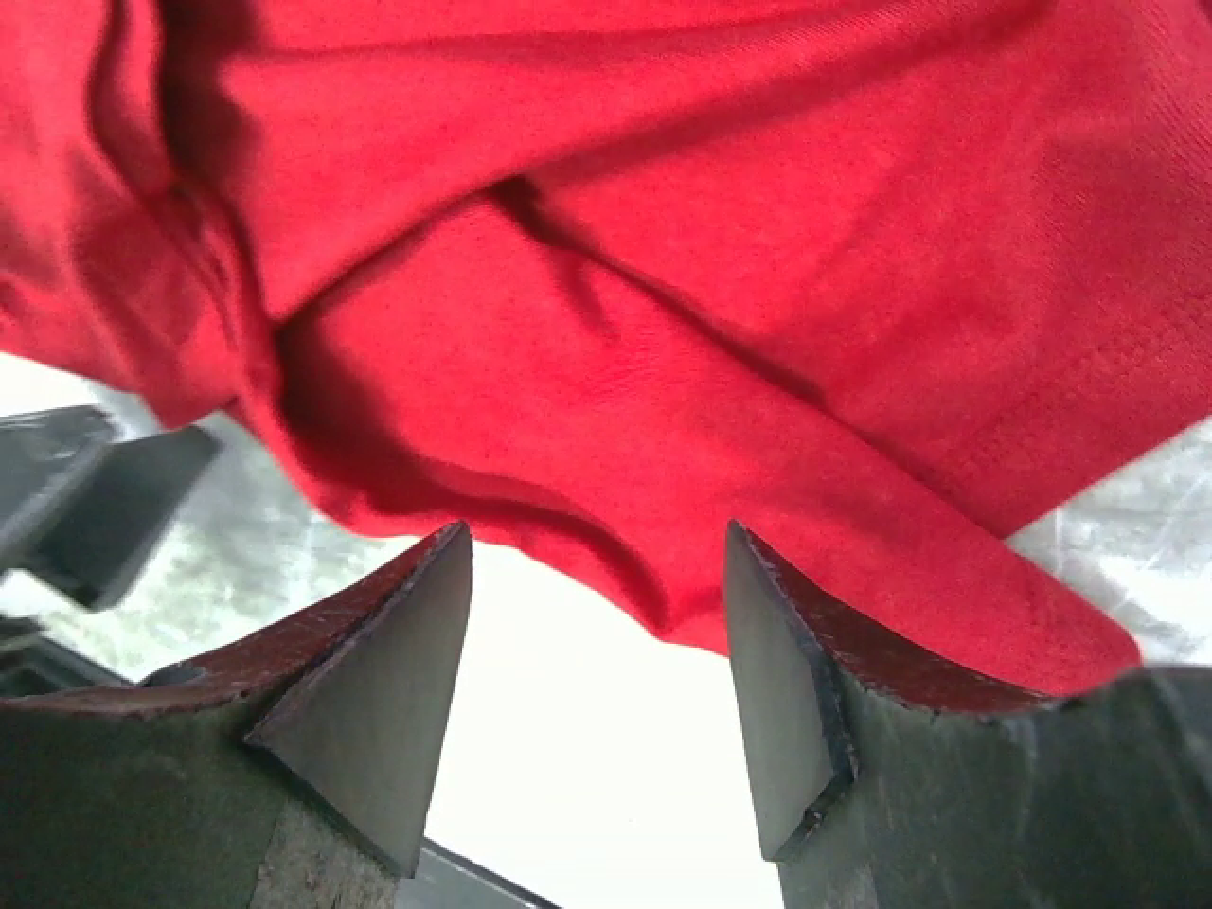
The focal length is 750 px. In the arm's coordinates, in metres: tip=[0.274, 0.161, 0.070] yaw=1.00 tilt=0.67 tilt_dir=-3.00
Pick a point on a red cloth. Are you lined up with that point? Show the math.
Red cloth: pixel (599, 283)
Where the gripper would land if lowered vertically: (697, 454)
Error right in the image ≈ -0.029 m
Error up in the image ≈ 0.041 m
Image right, in the arm's axes = (cos(yaw), sin(yaw)) = (cos(1.00), sin(1.00)) = (0.540, 0.841)
Image up, in the arm's axes = (-sin(yaw), cos(yaw)) = (-0.841, 0.540)
Move = error right · image right + error up · image up = -0.029 · (0.540, 0.841) + 0.041 · (-0.841, 0.540) = (-0.050, -0.002) m
Target = tip + move = (0.274, 0.161) + (-0.050, -0.002) = (0.224, 0.159) m
Length of the move = √((-0.050)² + (-0.002)²) = 0.050 m
Lined up (within 0.02 m)? 0.050 ≥ 0.02, so no
